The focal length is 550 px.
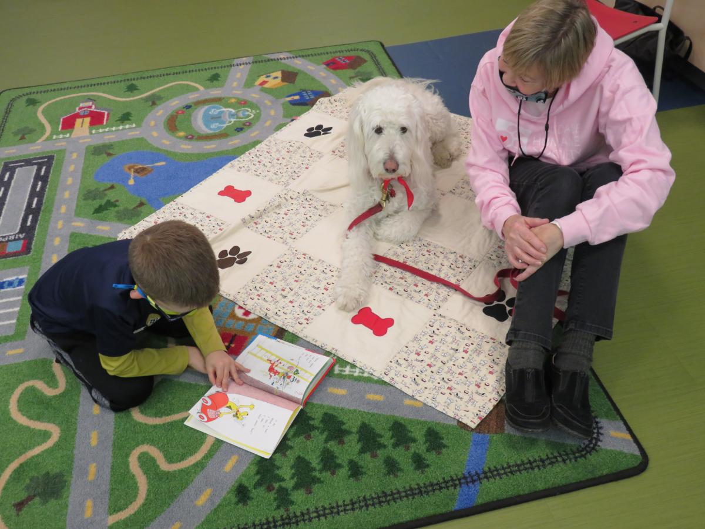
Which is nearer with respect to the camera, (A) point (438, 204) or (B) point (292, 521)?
(B) point (292, 521)

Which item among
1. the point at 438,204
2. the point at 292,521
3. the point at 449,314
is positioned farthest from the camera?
the point at 438,204

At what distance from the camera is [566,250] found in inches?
64.4

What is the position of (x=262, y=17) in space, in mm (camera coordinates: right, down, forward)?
(-641, -1762, 3926)

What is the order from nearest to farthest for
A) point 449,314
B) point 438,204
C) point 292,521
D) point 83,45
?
point 292,521 < point 449,314 < point 438,204 < point 83,45

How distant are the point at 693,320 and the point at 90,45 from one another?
12.8 ft

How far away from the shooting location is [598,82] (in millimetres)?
1663

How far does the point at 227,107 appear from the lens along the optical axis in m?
3.03

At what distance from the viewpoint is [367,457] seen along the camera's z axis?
5.26 ft

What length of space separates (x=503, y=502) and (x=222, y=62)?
2981 mm

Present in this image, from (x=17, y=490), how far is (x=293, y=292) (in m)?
1.04

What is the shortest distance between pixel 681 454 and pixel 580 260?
613 millimetres

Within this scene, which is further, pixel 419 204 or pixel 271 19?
pixel 271 19

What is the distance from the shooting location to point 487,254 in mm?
2150

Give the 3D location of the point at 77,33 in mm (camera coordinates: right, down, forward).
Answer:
(-1980, -1663, 3949)

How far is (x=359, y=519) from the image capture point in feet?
4.85

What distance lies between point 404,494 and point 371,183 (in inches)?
44.5

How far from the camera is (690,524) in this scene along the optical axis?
1424mm

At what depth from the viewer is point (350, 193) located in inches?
88.7

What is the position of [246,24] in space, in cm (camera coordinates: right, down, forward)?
(-75, -169, 387)

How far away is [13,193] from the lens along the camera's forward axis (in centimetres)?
259

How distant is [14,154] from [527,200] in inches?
101

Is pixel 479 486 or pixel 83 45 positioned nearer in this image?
pixel 479 486
